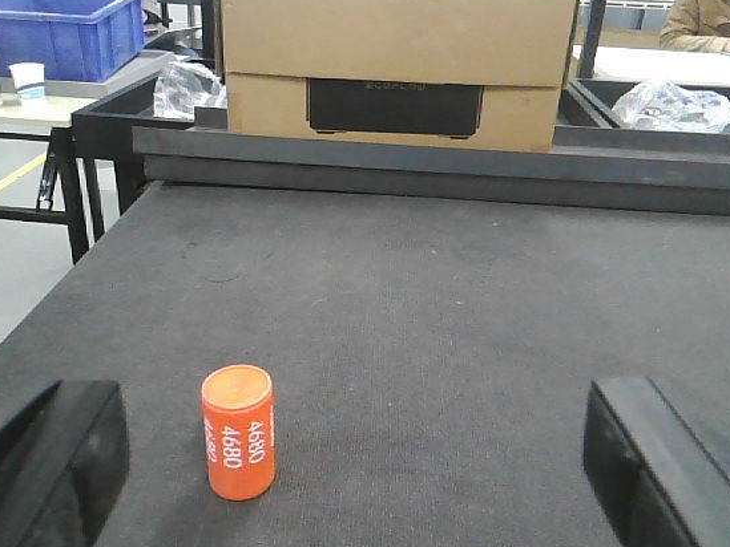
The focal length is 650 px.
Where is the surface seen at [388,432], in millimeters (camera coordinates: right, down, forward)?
(19, 124, 525)

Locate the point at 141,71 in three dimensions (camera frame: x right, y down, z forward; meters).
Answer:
(-0.576, -0.524, 1.673)

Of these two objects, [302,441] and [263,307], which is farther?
[263,307]

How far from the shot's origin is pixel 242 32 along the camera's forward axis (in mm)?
867

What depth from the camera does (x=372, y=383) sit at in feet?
1.897

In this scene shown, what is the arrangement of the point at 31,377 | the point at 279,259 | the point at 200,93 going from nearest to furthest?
1. the point at 31,377
2. the point at 279,259
3. the point at 200,93

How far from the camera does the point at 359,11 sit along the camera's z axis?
851 millimetres

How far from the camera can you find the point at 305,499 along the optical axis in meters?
0.463

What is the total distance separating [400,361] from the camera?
1.988ft

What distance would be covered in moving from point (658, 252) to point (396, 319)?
37.7 centimetres

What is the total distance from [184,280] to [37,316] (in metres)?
0.146

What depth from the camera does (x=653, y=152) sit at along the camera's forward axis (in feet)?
3.816

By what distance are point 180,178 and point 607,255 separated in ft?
1.943

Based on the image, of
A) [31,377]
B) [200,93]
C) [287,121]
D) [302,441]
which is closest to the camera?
[302,441]

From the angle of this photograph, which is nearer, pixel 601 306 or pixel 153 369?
pixel 153 369

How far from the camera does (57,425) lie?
9.5 cm

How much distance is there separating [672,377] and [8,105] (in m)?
1.431

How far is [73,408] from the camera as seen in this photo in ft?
0.323

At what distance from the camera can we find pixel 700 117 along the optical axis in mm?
1628

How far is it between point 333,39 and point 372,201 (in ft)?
0.749

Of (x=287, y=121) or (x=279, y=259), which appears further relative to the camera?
(x=287, y=121)

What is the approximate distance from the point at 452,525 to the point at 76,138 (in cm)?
121.2

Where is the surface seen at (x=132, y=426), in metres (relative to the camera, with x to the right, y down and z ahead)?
(-0.180, 0.119, 0.519)
